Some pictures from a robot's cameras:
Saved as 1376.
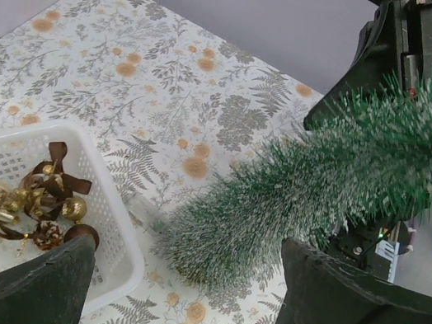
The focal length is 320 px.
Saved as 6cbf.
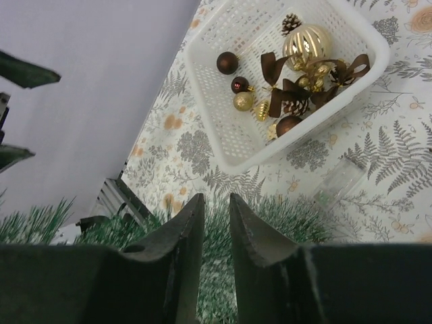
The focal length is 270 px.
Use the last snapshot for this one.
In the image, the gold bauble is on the right.
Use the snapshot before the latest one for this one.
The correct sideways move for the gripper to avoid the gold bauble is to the right.
